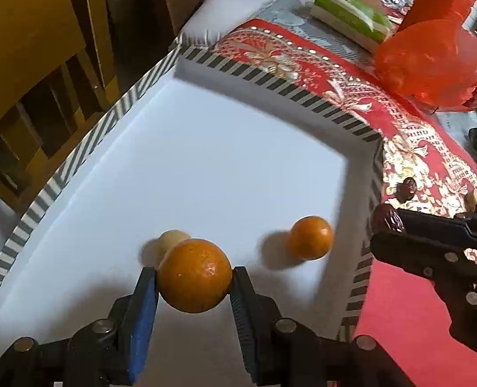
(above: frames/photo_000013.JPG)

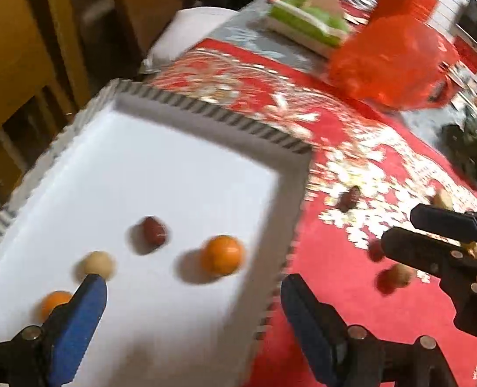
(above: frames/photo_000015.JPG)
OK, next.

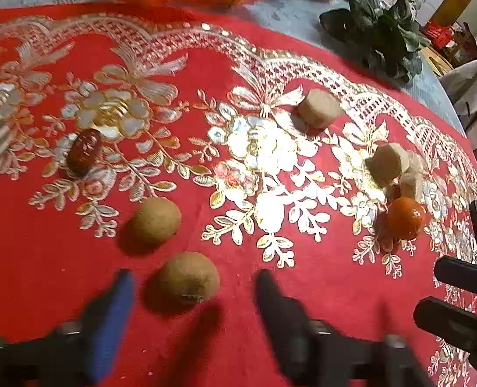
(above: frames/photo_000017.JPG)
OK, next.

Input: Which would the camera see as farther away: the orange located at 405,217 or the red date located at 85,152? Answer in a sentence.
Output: Between the orange located at 405,217 and the red date located at 85,152, the more distant from the lens is the orange.
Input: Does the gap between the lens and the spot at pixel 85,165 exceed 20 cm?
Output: No
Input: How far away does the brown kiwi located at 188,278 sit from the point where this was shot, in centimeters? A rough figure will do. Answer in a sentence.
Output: The brown kiwi located at 188,278 lies at roughly 12 cm from the camera.
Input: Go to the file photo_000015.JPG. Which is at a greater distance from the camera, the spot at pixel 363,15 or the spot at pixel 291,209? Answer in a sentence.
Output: Between the spot at pixel 363,15 and the spot at pixel 291,209, the more distant from the lens is the spot at pixel 363,15.
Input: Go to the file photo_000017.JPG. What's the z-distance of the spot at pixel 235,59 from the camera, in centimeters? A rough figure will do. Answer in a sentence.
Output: The estimated depth of the spot at pixel 235,59 from the camera is 22 cm.
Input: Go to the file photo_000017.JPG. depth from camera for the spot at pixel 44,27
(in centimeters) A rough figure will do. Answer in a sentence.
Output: The distance between the lens and the spot at pixel 44,27 is 18 cm.
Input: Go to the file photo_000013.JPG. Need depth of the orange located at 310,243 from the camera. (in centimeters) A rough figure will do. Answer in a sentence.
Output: From where the picture was taken, the orange located at 310,243 is about 18 cm away.
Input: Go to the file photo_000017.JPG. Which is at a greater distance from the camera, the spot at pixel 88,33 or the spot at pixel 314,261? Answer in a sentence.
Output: Measured from the camera, the farther of the spot at pixel 88,33 and the spot at pixel 314,261 is the spot at pixel 88,33.
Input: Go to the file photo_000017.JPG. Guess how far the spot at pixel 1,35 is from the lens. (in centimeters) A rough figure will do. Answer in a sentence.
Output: The camera depth at the spot at pixel 1,35 is 17 cm.
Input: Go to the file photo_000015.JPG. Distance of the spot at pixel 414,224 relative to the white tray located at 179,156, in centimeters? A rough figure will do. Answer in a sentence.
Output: The distance from the white tray located at 179,156 to the spot at pixel 414,224 is 22 cm.
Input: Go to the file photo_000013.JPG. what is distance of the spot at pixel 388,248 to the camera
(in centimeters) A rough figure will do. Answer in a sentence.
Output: The picture puts the spot at pixel 388,248 at a depth of 12 cm.
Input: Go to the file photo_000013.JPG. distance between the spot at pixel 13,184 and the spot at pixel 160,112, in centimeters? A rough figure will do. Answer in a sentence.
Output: The actual distance between the spot at pixel 13,184 and the spot at pixel 160,112 is close to 58 cm.
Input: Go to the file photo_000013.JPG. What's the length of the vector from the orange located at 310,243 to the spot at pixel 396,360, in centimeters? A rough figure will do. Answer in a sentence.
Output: The segment joining the orange located at 310,243 and the spot at pixel 396,360 has a length of 15 cm.
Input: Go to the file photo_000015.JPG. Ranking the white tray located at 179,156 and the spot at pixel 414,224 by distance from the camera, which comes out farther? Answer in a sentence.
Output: When the white tray located at 179,156 and the spot at pixel 414,224 are compared by camera distance, the farther is the white tray located at 179,156.
